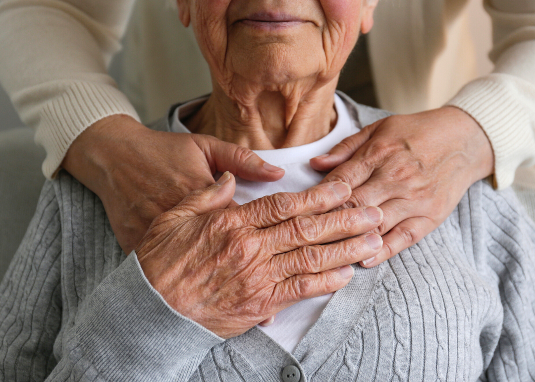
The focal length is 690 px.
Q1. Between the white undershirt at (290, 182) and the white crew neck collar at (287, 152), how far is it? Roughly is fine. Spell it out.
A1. one inch

